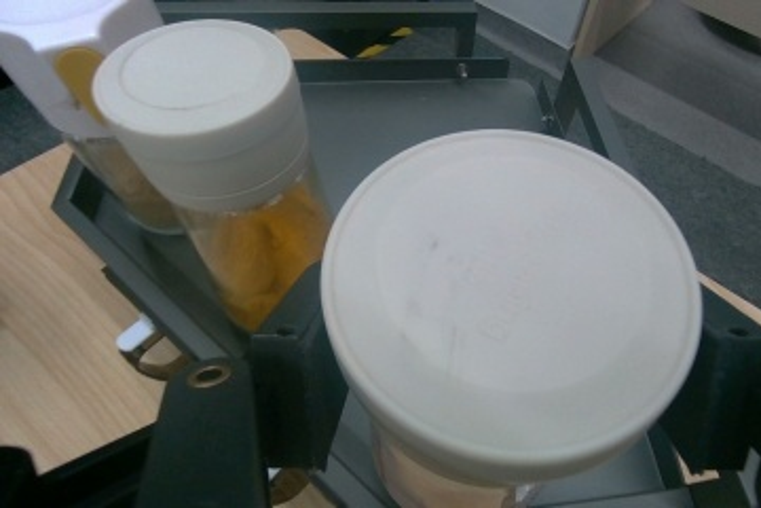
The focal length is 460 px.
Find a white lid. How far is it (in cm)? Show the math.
Pixel: (197, 94)
Edge pixels: (120, 138), (298, 93)
Apparent size = √((298 − 120)² + (138 − 93)²) = 184 px
Real size ≈ 4.7 cm
Depth = focal length × real size ÷ apparent size = 460 × 4.7 ÷ 184 = 11.8 cm
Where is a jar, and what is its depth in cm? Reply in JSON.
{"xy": [60, 34], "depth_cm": 14.2}
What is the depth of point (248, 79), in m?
0.126
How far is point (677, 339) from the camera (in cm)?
6.1
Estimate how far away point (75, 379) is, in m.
0.314
